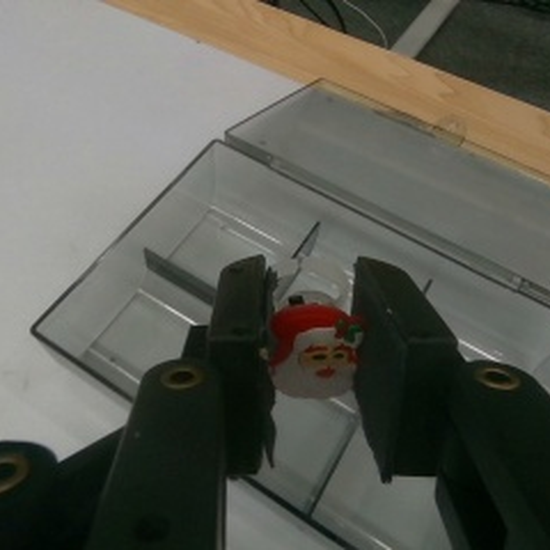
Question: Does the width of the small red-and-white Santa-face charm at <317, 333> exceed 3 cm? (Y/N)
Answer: N

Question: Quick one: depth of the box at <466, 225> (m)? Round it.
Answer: 0.28

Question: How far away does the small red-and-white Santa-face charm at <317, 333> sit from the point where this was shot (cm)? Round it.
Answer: 9

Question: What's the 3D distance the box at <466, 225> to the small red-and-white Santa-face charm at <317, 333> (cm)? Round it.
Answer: 22

